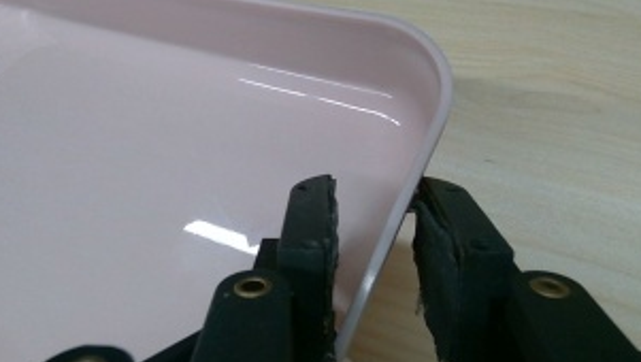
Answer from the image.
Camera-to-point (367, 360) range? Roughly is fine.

0.18 metres

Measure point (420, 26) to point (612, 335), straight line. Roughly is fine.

0.20 metres

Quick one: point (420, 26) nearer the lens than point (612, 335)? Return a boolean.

false

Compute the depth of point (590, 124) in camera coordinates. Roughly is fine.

0.19 metres

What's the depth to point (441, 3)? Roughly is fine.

0.23 metres

